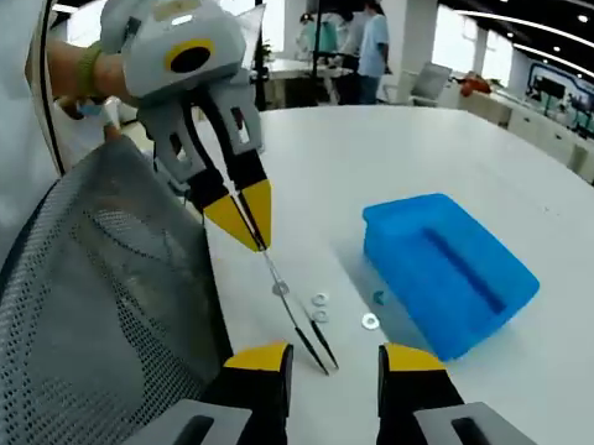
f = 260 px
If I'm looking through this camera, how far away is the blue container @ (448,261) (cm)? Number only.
26.1
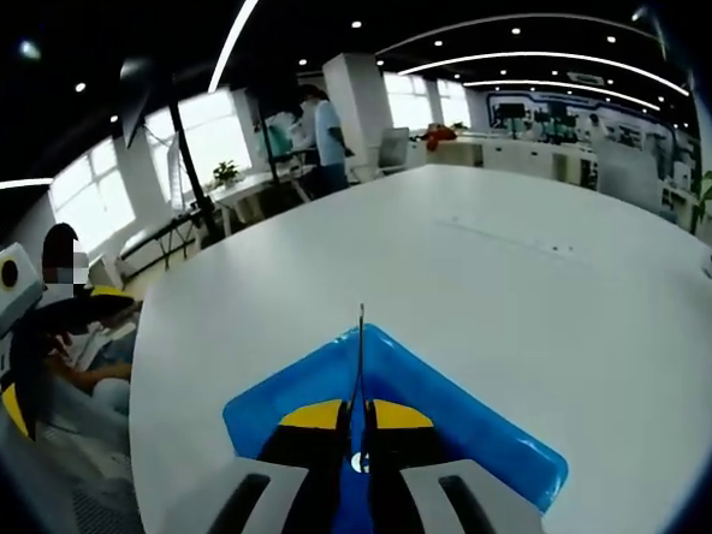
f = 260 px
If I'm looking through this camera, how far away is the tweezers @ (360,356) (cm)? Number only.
17.5
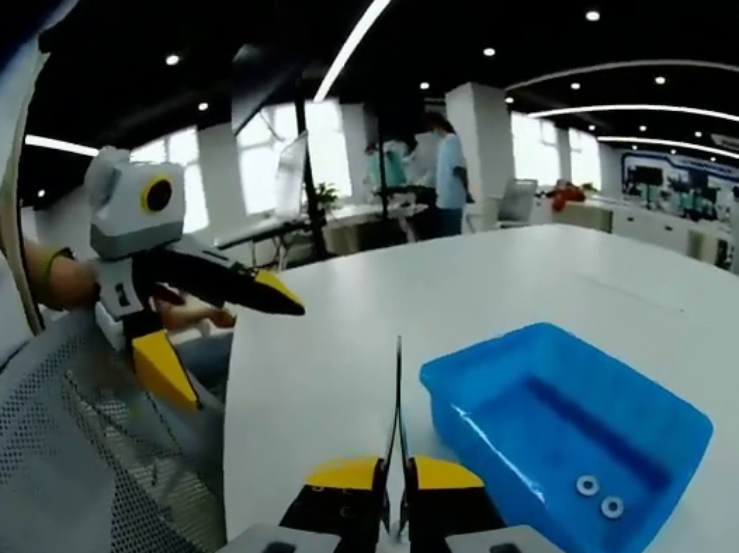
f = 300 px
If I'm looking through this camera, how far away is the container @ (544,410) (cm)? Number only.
17.8
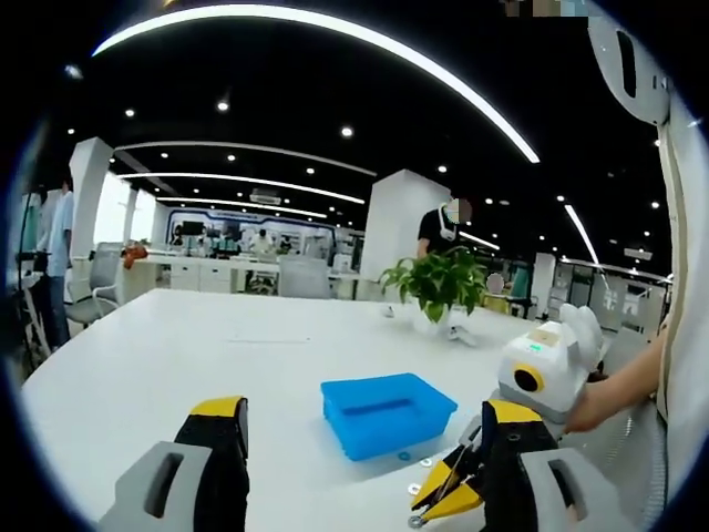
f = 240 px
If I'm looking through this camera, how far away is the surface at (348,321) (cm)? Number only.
86.1
